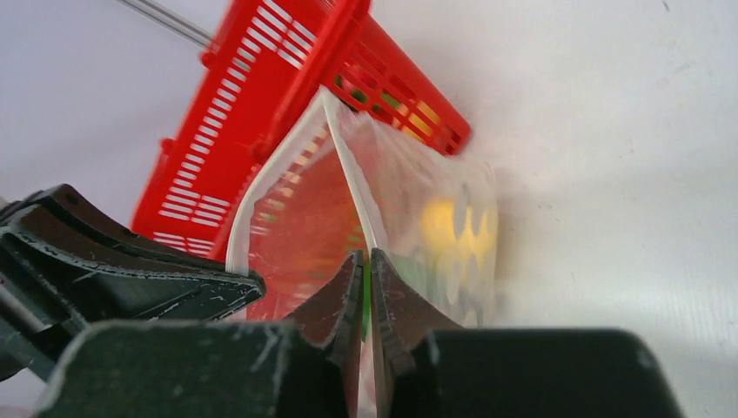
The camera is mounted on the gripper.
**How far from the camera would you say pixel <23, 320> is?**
approximately 161 millimetres

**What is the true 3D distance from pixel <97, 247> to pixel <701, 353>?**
approximately 381 millimetres

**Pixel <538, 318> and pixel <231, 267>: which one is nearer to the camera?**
pixel <231, 267>

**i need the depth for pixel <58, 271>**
approximately 169 millimetres

